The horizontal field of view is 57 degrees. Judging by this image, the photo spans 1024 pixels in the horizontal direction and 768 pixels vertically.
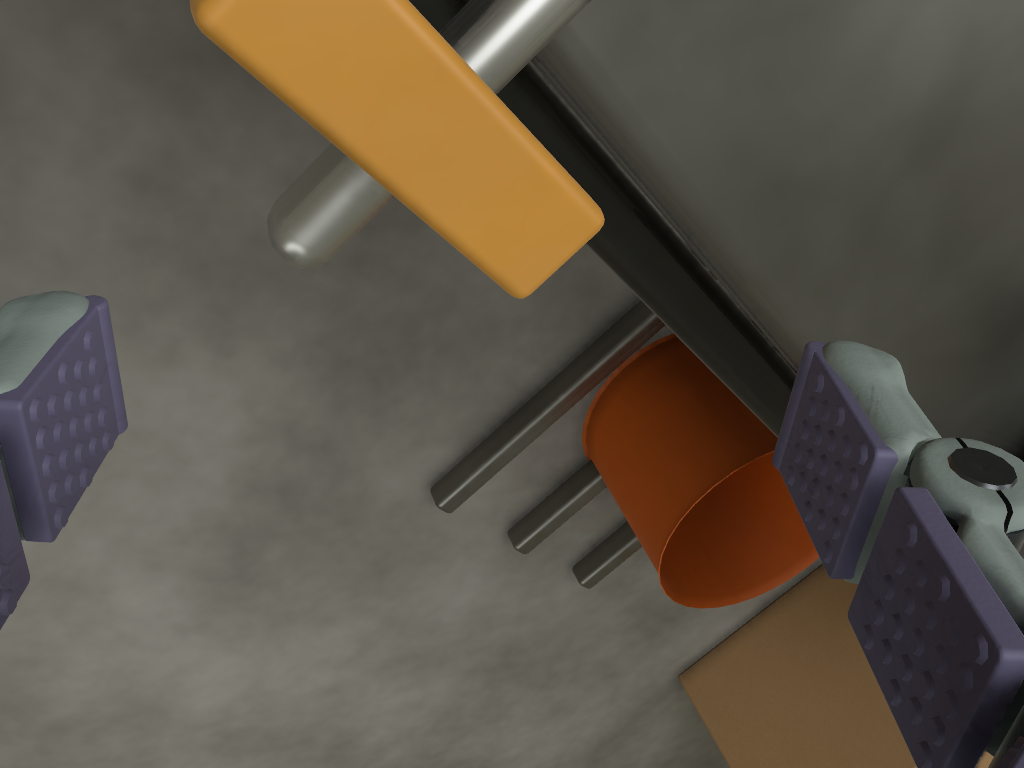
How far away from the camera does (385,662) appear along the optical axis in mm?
1861

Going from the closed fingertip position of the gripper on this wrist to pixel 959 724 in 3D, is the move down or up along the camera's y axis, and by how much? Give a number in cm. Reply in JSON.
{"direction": "down", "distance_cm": 3.3}

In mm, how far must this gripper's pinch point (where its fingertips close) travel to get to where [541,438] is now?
1477

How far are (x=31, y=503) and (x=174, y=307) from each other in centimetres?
114.8

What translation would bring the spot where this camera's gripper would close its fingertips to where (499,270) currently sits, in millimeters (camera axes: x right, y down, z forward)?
(5, -22, 36)

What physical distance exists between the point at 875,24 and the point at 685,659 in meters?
2.23

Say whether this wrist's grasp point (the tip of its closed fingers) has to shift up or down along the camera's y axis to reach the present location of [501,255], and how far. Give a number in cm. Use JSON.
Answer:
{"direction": "up", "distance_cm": 2.5}

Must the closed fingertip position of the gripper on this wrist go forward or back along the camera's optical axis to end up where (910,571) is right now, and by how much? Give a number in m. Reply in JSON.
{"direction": "back", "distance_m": 0.034}

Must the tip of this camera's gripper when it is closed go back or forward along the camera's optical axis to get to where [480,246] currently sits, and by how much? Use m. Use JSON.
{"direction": "forward", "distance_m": 0.031}

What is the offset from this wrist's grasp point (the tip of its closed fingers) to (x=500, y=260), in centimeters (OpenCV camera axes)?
(0.5, -2.4, 3.5)

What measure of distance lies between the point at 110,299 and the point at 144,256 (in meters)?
0.07

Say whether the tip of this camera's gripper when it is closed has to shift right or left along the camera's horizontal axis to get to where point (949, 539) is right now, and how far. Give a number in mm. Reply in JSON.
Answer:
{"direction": "right", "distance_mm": 55}

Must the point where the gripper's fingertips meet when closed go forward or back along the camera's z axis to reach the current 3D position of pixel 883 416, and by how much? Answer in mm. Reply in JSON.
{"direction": "back", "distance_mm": 18}

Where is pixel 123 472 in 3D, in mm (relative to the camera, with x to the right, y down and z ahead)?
(-549, 125, 1333)

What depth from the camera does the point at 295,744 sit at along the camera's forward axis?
1.93 metres

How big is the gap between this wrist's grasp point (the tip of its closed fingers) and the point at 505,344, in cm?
130.7

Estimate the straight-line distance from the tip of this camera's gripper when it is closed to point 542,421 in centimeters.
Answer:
137.4

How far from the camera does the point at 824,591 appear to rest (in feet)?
7.31

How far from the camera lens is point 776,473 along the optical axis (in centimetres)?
169.7

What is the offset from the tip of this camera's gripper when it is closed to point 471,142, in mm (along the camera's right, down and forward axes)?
(1, -41, 17)
